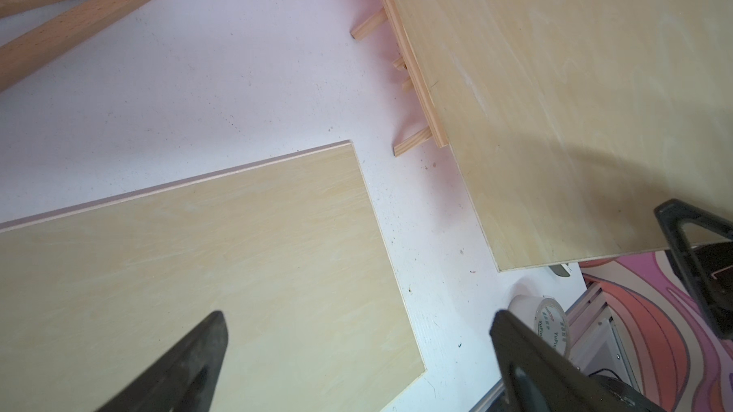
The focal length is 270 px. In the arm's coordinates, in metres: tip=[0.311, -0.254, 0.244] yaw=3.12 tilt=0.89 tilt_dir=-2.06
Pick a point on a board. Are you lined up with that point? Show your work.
Board: at (93, 282)
Going straight down, the gripper lands at: (253, 284)
Error right in the image: about -0.129 m
Error up in the image: about 0.005 m
Image right, in the arm's axes = (cos(yaw), sin(yaw)) = (cos(3.12), sin(3.12)) = (-1.000, 0.022)
Image up, in the arm's axes = (-sin(yaw), cos(yaw)) = (-0.022, -1.000)
Move = error right * image right + error up * image up = -0.129 * (-1.000, 0.022) + 0.005 * (-0.022, -1.000) = (0.129, -0.008) m
Goal = tip + move = (0.311, -0.254) + (0.129, -0.008) = (0.440, -0.262) m
Length of the move = sqrt(0.129^2 + (-0.008)^2) = 0.129 m
Lined up (within 0.02 m)? 0.129 >= 0.02, so no
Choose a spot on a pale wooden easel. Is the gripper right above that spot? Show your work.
Pale wooden easel: at (434, 132)
Going straight down, the gripper lands at: (253, 284)
Error right in the image: about 0.193 m
Error up in the image: about 0.171 m
Image right, in the arm's axes = (cos(yaw), sin(yaw)) = (cos(3.12), sin(3.12)) = (-1.000, 0.022)
Image up, in the arm's axes = (-sin(yaw), cos(yaw)) = (-0.022, -1.000)
Move = error right * image right + error up * image up = 0.193 * (-1.000, 0.022) + 0.171 * (-0.022, -1.000) = (-0.197, -0.167) m
Goal = tip + move = (0.311, -0.254) + (-0.197, -0.167) = (0.114, -0.421) m
Length of the move = sqrt((-0.197)^2 + (-0.167)^2) = 0.258 m
Lined up (within 0.02 m)? 0.258 >= 0.02, so no
